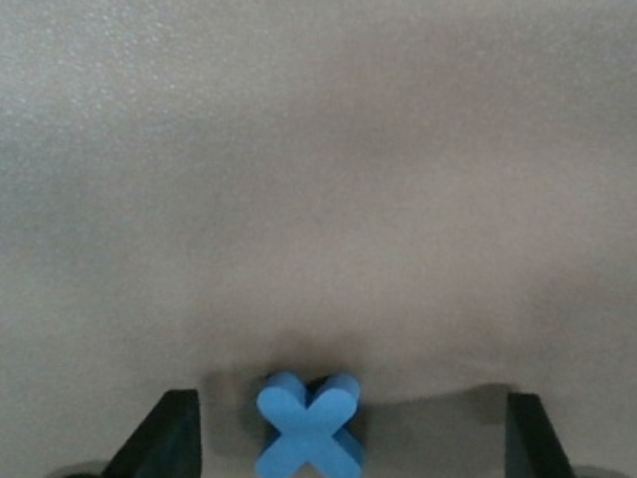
How far should the hand move laterally to line up with the blue letter at <307, 426>?
left by 9 mm
How far away from the viewer does the blue letter at <307, 426> sit?
150 mm
